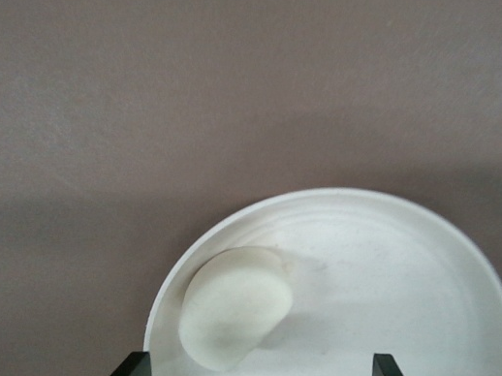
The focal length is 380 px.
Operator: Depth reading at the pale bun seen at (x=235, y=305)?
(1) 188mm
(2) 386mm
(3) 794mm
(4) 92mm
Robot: (1)
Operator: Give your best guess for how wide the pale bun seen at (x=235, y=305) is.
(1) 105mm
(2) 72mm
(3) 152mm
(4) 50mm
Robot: (4)
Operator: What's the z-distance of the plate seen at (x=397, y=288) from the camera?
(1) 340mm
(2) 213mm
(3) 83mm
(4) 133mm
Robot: (2)
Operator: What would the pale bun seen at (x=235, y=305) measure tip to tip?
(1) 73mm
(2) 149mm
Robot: (1)
